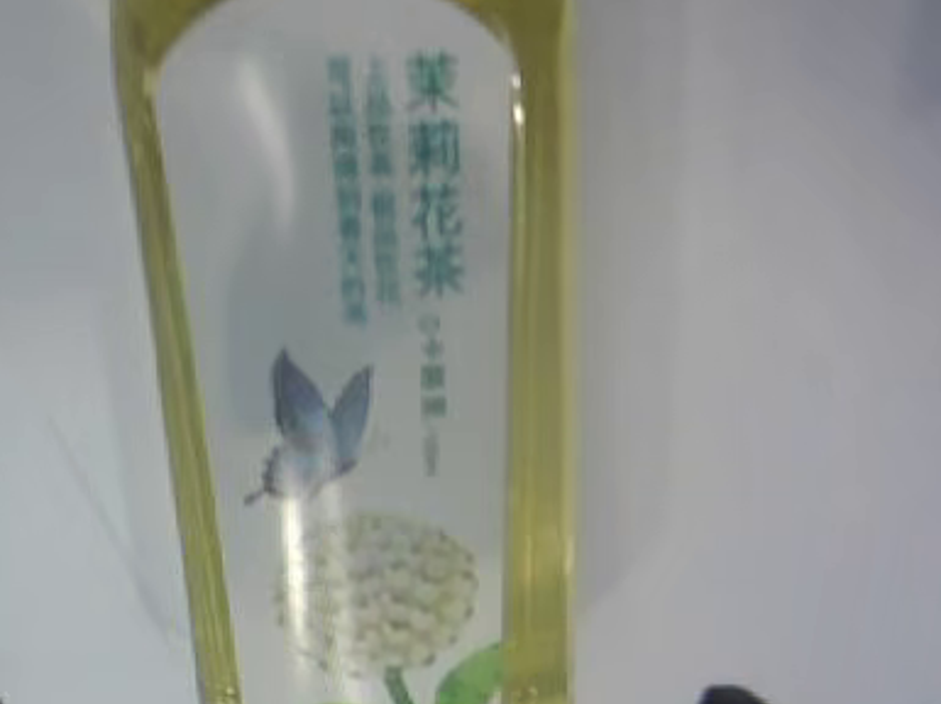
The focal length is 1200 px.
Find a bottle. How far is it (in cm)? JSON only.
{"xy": [340, 79], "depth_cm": 14.2}
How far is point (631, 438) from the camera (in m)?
0.222
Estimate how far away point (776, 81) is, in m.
0.198
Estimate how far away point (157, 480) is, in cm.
23.0
